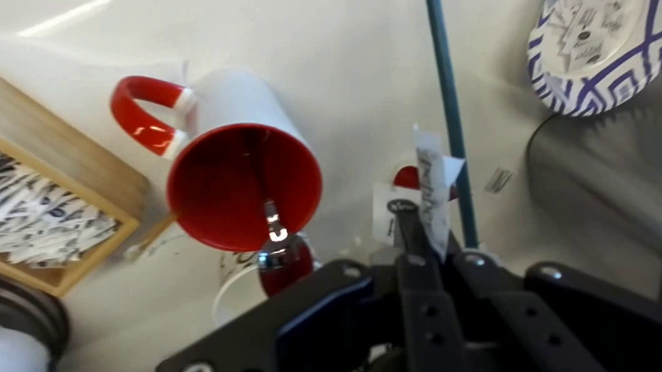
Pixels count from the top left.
distance from the spot at (x=620, y=54) to the spot at (x=622, y=257) in millimeters? Reply in plain English. Answer: My estimate is 175 millimeters.
Guess how far the spot at (x=146, y=81) is from the lens. (in millimeters) Reply in plain English. Answer: Estimated at 297 millimeters.
Check which of the spot at (x=176, y=93) and the spot at (x=510, y=20) is farther from the camera. Reply in plain English. Answer: The spot at (x=510, y=20) is further away.
Any idea how far the spot at (x=510, y=20) is from the spot at (x=146, y=81) in millimeters? Reply in plain English. Answer: Close to 283 millimeters.
Find the distance between the spot at (x=478, y=345) and the camera. (in millimeters) Reply in plain English. Answer: The camera is 96 millimeters from the spot at (x=478, y=345).
the camera and the spot at (x=622, y=257) less than 800 millimeters apart? Answer yes or no. Answer: Yes
How far from the camera would you say the spot at (x=620, y=54) is in millimeters? Reply in plain English. Answer: Somewhere near 400 millimeters.
What's the distance from my viewpoint to the spot at (x=470, y=129) in millimeters? Reply in plain English. Answer: The spot at (x=470, y=129) sits about 426 millimeters away.
